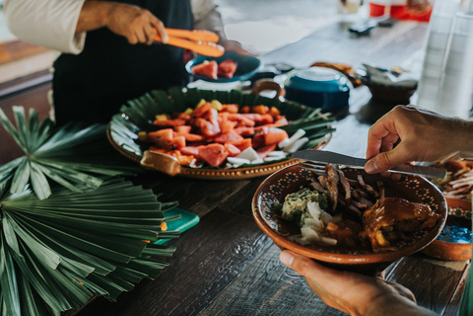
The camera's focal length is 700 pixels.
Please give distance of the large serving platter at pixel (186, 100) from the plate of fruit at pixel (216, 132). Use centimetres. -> 17.8
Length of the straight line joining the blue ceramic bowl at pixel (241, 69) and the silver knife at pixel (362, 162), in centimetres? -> 65.7
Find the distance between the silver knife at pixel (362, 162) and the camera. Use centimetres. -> 104.7
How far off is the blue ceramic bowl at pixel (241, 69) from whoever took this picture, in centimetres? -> 164.3
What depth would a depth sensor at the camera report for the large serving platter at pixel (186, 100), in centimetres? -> 149.1
